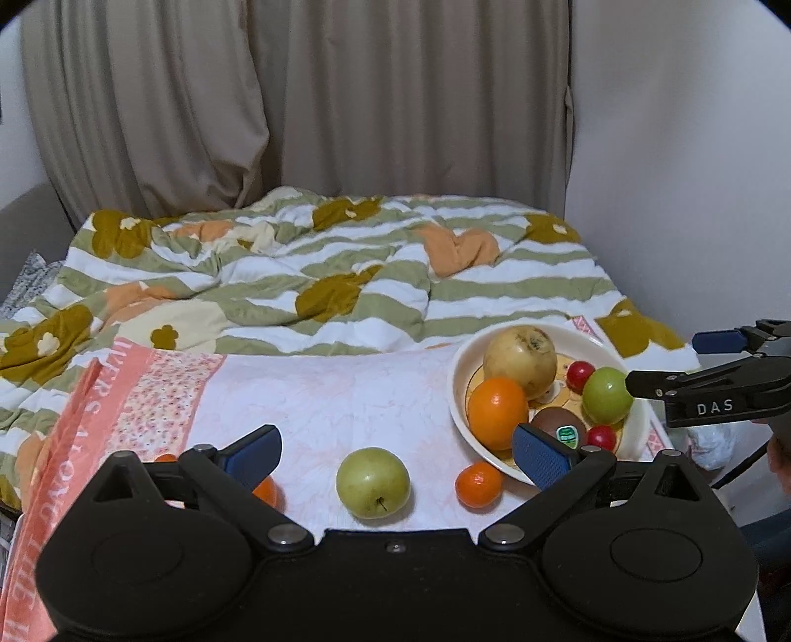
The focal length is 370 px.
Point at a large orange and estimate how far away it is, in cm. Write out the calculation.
Position in the image: (498, 402)
Opposite edges: (478, 440), (514, 381)
Span in pixels = √((514 - 478)² + (440 - 381)²) = 69 px
Actual span ≈ 5.6 cm
Distance = focal length × actual span / span in pixels = 370 × 5.6 / 69 = 30.0 cm
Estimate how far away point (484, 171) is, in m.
1.322
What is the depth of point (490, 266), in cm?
88.8
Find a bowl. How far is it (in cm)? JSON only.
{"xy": [572, 344], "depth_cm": 37.4}
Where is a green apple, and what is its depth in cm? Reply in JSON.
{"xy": [372, 480], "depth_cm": 24.5}
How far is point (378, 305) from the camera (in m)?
0.690
